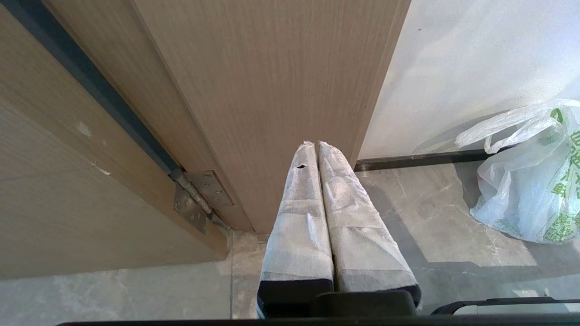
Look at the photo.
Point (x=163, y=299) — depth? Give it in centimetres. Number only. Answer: 65.0
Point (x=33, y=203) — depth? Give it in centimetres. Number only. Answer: 31.5
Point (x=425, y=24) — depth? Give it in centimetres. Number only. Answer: 40.9
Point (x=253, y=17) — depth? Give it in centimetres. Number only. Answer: 20.4
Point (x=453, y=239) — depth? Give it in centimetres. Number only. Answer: 70.8
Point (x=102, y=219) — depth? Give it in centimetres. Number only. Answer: 37.5
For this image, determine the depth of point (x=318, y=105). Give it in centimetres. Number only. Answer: 29.5
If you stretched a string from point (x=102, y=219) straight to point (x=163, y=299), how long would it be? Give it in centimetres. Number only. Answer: 35.9
